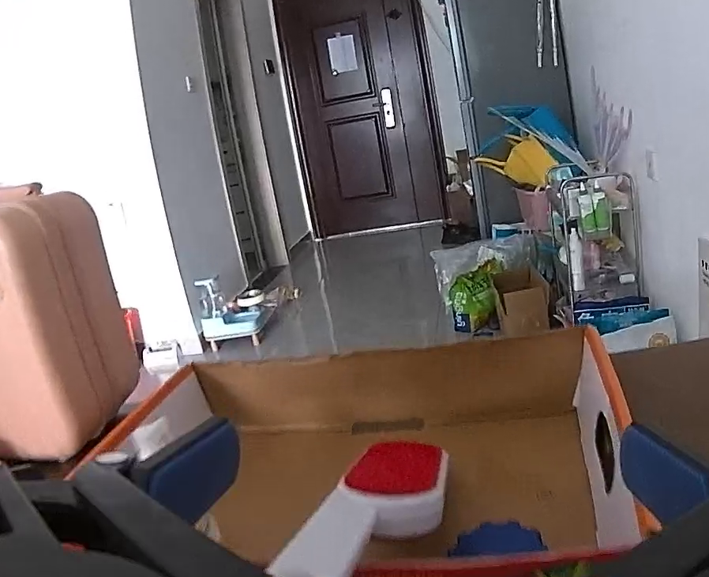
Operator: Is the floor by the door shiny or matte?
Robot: Shiny
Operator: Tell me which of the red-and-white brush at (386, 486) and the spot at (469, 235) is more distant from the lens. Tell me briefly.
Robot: The more distant is the spot at (469, 235).
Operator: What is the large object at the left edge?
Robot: It is a pinkish-orange suitcase.
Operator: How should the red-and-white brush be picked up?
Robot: Grip it by its white handle and lift it clear of the box's sides.
